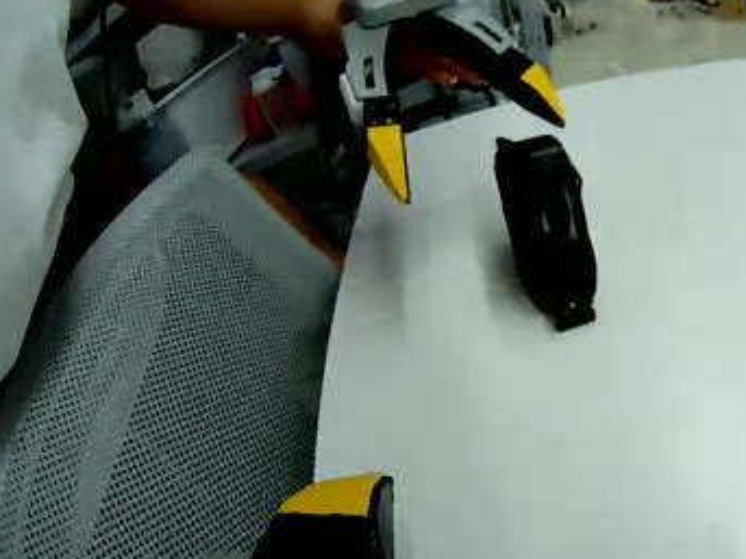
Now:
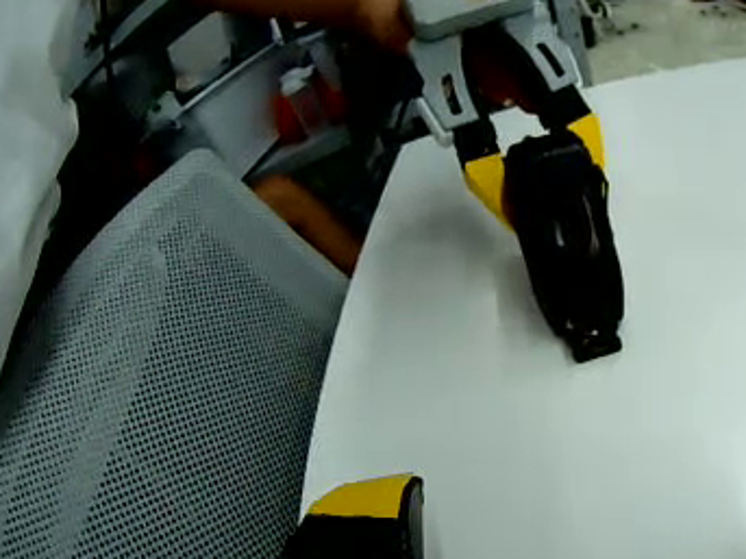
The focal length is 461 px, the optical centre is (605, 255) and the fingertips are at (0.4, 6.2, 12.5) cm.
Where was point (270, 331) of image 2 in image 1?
[269, 322]
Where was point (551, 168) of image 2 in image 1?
[537, 166]
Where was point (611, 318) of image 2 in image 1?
[586, 293]
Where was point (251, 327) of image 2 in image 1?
[251, 318]
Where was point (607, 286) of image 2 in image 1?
[584, 266]
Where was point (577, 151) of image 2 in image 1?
[557, 152]
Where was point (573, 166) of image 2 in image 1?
[554, 165]
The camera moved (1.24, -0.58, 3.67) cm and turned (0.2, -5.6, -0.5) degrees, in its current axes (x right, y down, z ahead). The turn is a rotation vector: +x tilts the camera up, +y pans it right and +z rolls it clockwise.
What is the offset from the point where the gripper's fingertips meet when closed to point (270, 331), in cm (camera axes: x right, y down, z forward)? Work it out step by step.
Same point in image 1: (269, 322)
Lens distortion: noticeable, but triangulation still works here
Without the rotation = (269, 322) rotated by (-0.2, 5.6, 0.5) degrees = (333, 317)
Shift in x = 333 - 270 = 63 px
Pixels from centre = 333 - 605 = -272 px
Depth = (focal length * move right - pixels from centre * move ahead) / shift = (461 * 1.24 - (-272) * 3.67) / 63 = (571.64 - (-998.24)) / 63 = 1569.88 / 63 = 24.9 cm
Right of the camera ≈ -22.7 cm
Down from the camera ≈ 5.2 cm
Offset = (right, down, depth) - fingertips = (-22.7, 5.2, 24.9) - (0.4, 6.2, 12.5) = (-23.1, -1.0, 12.4) cm
Between the fingers? no
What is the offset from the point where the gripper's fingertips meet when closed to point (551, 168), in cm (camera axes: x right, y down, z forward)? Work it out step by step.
Same point in image 1: (537, 166)
Lens distortion: small
Without the rotation = (537, 166) rotated by (-0.2, 5.6, 0.5) degrees = (583, 168)
Shift in x = 583 - 551 = 32 px
Pixels from centre = 583 - 605 = -22 px
Depth = (focal length * move right - pixels from centre * move ahead) / shift = (461 * 1.24 - (-22) * 3.67) / 32 = (571.64 - (-80.74)) / 32 = 652.38 / 32 = 20.4 cm
Right of the camera = (x - centre x) * depth / focal length = (551 - 605) * 20.4 / 461 = -2.4 cm
Down from the camera = (y - centre y) * depth / focal length = (168 - 255) * 20.4 / 461 = -3.8 cm
Offset = (right, down, depth) - fingertips = (-2.4, -3.8, 20.4) - (0.4, 6.2, 12.5) = (-2.8, -10.0, 7.9) cm
Between the fingers? no
